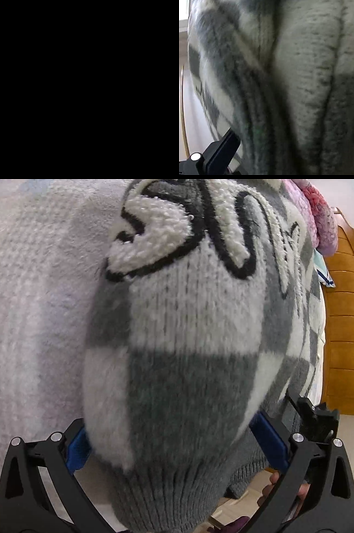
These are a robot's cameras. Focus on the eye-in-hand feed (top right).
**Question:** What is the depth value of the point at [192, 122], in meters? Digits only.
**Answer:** 2.196

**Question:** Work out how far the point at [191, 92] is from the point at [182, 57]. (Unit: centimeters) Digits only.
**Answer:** 105.9

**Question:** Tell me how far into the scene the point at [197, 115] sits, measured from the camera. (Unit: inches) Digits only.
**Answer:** 91.7

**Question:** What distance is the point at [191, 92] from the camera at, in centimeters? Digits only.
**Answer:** 266.3

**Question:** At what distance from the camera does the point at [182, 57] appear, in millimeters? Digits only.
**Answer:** 3045

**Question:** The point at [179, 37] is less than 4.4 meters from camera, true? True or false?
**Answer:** true

